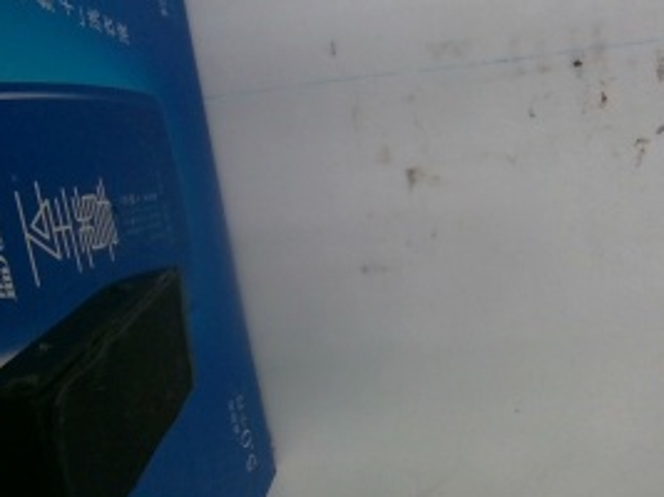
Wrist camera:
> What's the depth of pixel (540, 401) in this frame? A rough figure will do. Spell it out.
Twenty-three centimetres
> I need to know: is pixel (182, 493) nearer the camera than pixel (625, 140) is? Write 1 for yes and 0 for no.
1
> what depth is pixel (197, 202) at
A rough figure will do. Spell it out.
Twenty centimetres
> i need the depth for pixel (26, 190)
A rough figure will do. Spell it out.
Eleven centimetres
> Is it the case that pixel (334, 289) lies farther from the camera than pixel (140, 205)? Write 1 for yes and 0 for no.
1
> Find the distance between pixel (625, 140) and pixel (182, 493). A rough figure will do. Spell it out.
Twenty centimetres
